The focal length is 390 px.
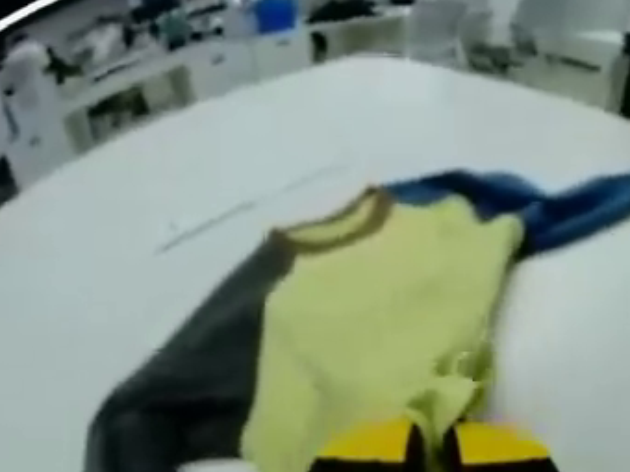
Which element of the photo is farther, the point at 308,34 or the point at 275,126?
the point at 308,34

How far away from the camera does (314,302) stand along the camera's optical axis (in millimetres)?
298

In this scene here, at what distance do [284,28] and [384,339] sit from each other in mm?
2536

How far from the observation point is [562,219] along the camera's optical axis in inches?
12.59

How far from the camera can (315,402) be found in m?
0.228

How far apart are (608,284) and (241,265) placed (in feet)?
1.053

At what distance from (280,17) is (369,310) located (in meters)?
2.518

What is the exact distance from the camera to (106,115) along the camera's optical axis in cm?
397.8

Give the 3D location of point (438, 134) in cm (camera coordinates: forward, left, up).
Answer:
(53.7, -17.3, 15.0)

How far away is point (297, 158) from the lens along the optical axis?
541mm

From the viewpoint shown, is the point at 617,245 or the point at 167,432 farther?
the point at 617,245

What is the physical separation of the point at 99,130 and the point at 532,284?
476.3 centimetres

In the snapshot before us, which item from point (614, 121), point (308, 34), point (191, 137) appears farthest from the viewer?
point (308, 34)

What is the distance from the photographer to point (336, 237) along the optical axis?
0.359 metres

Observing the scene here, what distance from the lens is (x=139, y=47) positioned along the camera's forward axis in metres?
4.860

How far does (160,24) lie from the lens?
4.656 metres

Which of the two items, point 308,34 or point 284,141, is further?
point 308,34

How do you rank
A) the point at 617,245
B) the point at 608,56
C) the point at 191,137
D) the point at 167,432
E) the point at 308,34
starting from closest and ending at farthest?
the point at 167,432
the point at 617,245
the point at 191,137
the point at 608,56
the point at 308,34

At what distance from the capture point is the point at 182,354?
283 mm

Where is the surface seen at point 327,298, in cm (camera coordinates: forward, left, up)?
(29.9, -0.9, -4.8)

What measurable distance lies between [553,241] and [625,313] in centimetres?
9.7

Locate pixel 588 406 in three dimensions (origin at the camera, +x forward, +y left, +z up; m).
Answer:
(0.179, -0.159, -0.105)

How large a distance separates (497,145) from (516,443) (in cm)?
48.2
